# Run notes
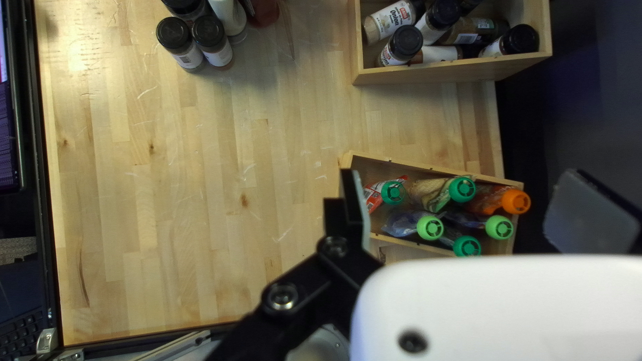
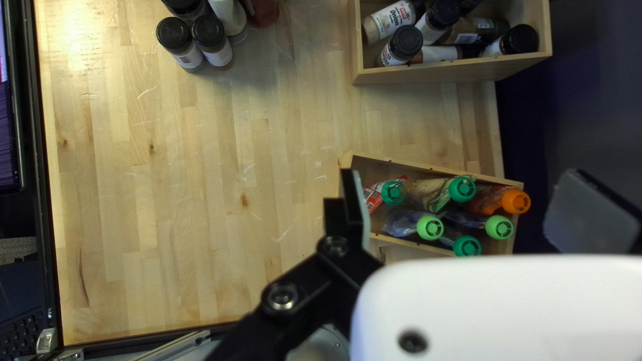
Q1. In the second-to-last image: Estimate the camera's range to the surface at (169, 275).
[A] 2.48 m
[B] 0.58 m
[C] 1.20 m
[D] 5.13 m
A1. B

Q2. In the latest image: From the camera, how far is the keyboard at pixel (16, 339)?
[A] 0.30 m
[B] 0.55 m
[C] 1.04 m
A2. B

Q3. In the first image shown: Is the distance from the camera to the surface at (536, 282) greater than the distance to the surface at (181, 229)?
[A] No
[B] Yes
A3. A

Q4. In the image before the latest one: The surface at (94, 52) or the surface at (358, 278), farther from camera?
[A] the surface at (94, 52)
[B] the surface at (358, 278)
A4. A

